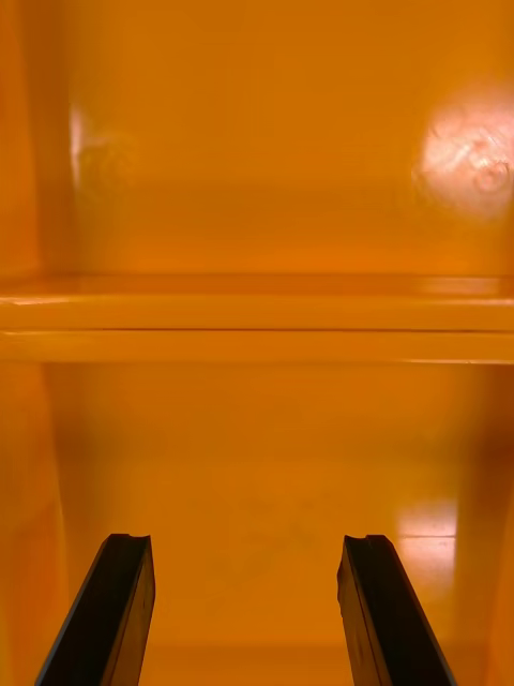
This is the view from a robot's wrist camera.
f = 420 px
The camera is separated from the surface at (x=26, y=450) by 24.1 centimetres.
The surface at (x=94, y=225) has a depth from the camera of 23.8 centimetres.
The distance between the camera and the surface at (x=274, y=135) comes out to 22.9 centimetres.
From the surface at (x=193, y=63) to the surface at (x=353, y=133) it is 9.3 centimetres.
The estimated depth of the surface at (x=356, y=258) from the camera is 24.4 centimetres.
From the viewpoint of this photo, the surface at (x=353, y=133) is 22.9 centimetres away.
